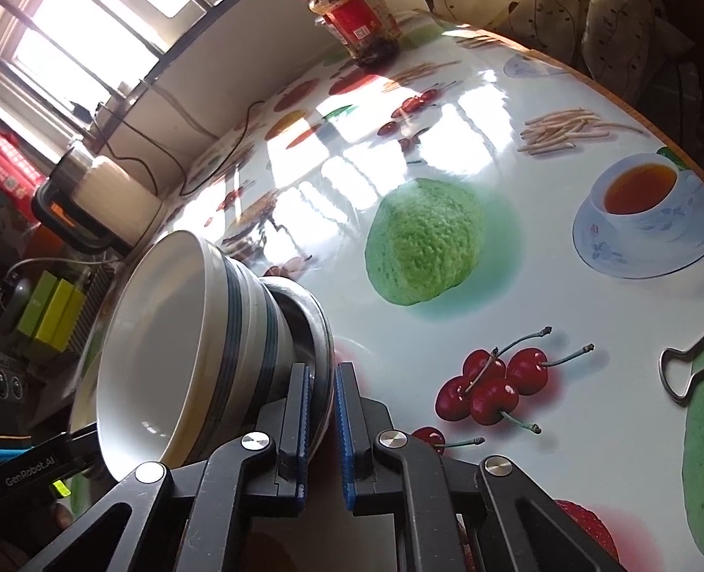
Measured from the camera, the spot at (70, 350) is 18.8 inches away.
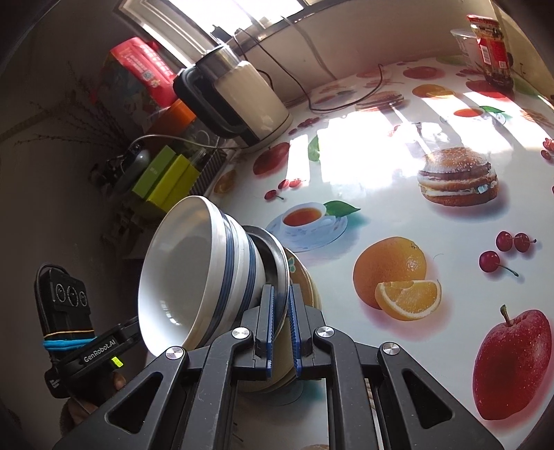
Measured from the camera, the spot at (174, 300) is 5.9 inches away.
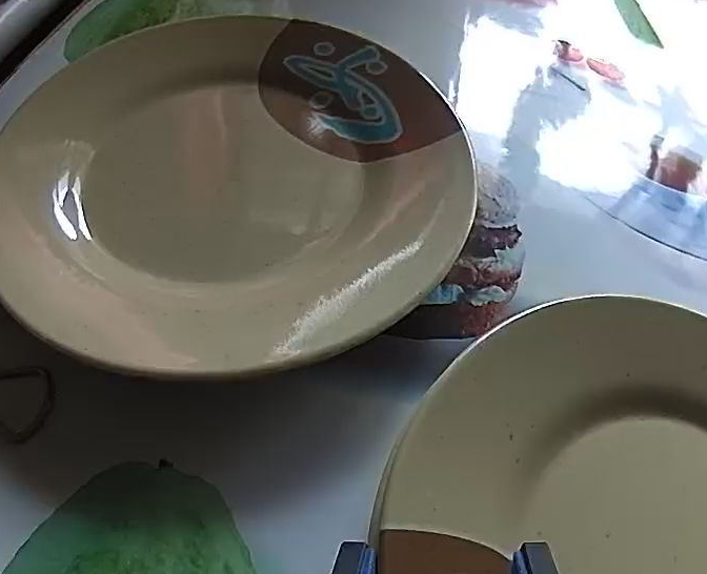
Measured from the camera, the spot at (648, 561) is 4.9 inches away.
